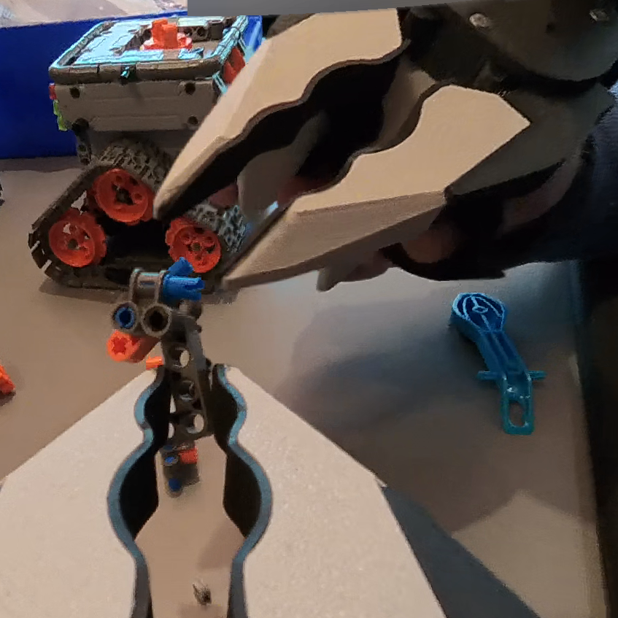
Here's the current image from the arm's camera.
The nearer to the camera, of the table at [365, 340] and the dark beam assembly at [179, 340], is the dark beam assembly.
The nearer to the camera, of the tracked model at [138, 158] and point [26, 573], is point [26, 573].
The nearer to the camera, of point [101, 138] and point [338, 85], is point [338, 85].
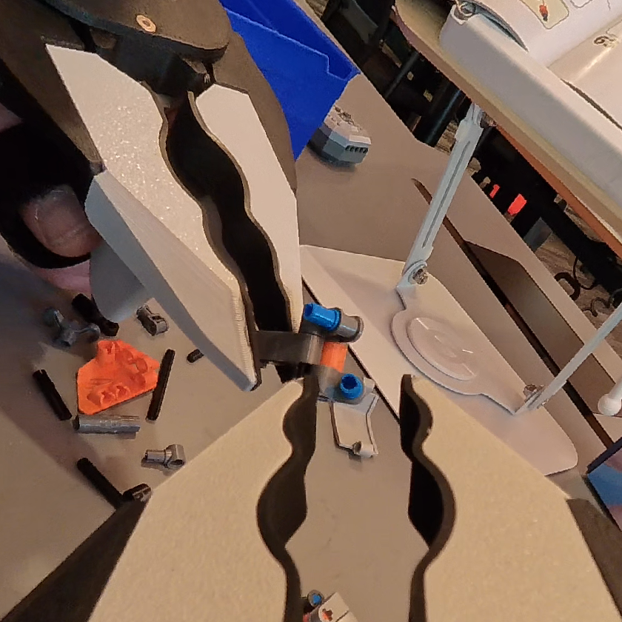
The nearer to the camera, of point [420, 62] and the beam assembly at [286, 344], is the beam assembly at [286, 344].
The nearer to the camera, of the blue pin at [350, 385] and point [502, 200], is the blue pin at [350, 385].
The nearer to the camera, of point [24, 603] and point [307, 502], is point [24, 603].
